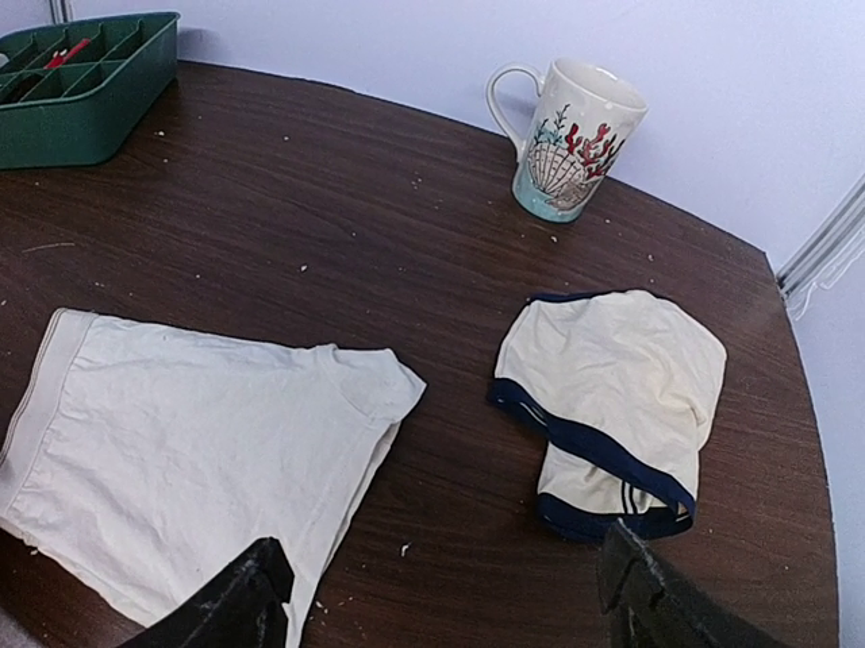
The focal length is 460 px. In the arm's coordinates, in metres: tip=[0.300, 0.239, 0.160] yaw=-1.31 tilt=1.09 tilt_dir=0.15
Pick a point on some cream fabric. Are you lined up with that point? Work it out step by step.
Cream fabric: at (166, 446)
Going straight down, the gripper lands at: (389, 599)
Offset right in the image ≈ -0.130 m
Offset up in the image ≈ 0.067 m
Image right, in the arm's axes = (cos(yaw), sin(yaw)) = (cos(-1.31), sin(-1.31)) = (0.258, -0.966)
Image up, in the arm's axes = (-sin(yaw), cos(yaw)) = (0.966, 0.258)
Move = offset right · image right + offset up · image up = -0.130 · (0.258, -0.966) + 0.067 · (0.966, 0.258) = (0.031, 0.143) m
New position = tip + move = (0.300, 0.239) + (0.031, 0.143) = (0.331, 0.382) m
Length of the move = √(0.031² + 0.143²) = 0.146 m
Lined up (within 0.02 m)? 0.146 ≥ 0.02, so no
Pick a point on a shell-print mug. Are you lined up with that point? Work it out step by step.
Shell-print mug: at (589, 111)
Going straight down, the gripper lands at: (389, 599)
Offset right in the image ≈ 0.127 m
Offset up in the image ≈ 0.316 m
Image right, in the arm's axes = (cos(yaw), sin(yaw)) = (cos(-1.31), sin(-1.31)) = (0.258, -0.966)
Image up, in the arm's axes = (-sin(yaw), cos(yaw)) = (0.966, 0.258)
Move = offset right · image right + offset up · image up = 0.127 · (0.258, -0.966) + 0.316 · (0.966, 0.258) = (0.338, -0.041) m
New position = tip + move = (0.300, 0.239) + (0.338, -0.041) = (0.638, 0.198) m
Length of the move = √(0.338² + (-0.041)²) = 0.340 m
Lined up (within 0.02 m)? 0.340 ≥ 0.02, so no
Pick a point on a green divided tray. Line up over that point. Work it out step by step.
Green divided tray: at (68, 115)
Going straight down, the gripper lands at: (389, 599)
Offset right in the image ≈ -0.321 m
Offset up in the image ≈ 0.307 m
Image right, in the arm's axes = (cos(yaw), sin(yaw)) = (cos(-1.31), sin(-1.31)) = (0.258, -0.966)
Image up, in the arm's axes = (-sin(yaw), cos(yaw)) = (0.966, 0.258)
Move = offset right · image right + offset up · image up = -0.321 · (0.258, -0.966) + 0.307 · (0.966, 0.258) = (0.214, 0.389) m
New position = tip + move = (0.300, 0.239) + (0.214, 0.389) = (0.514, 0.628) m
Length of the move = √(0.214² + 0.389²) = 0.444 m
Already lined up (within 0.02 m)? 0.444 ≥ 0.02, so no
